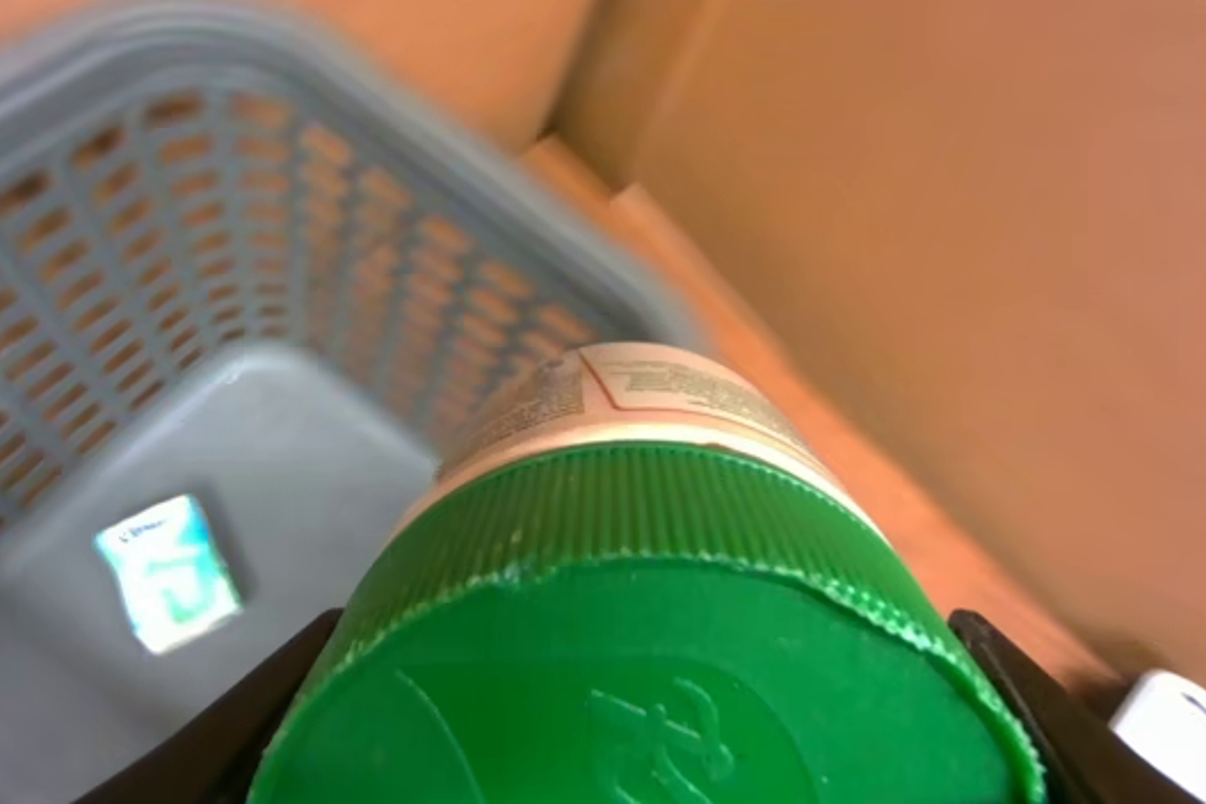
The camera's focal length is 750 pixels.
Suppose a lens blur is added that grows stronger with distance from the camera. Which of the green-lidded jar at x=642, y=631 or the green packet at x=161, y=553 would be more blurred?
=> The green packet.
If we keep only the pixel columns to the left of the green packet at x=161, y=553's center, is the green-lidded jar at x=642, y=631's center kept?
=> No.
Someone behind the camera is looking at the green-lidded jar at x=642, y=631. Which way should they turn their head to see the green packet at x=161, y=553, right or left?
=> Left.
